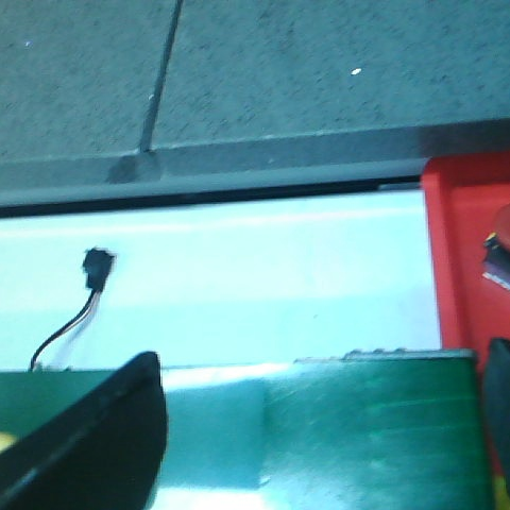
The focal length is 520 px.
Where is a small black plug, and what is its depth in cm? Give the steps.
Pixel: (99, 260)
Opposite edges: (89, 288), (102, 250)
Size in pixels = sqrt((102 - 89)**2 + (288 - 250)**2) = 40 px
Physical size ~ 3.5 cm
Distance = focal length * physical size / size in pixels = 520 * 3.5 / 40 = 45.5 cm
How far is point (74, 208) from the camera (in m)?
0.514
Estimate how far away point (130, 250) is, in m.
0.479
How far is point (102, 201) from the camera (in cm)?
51.1
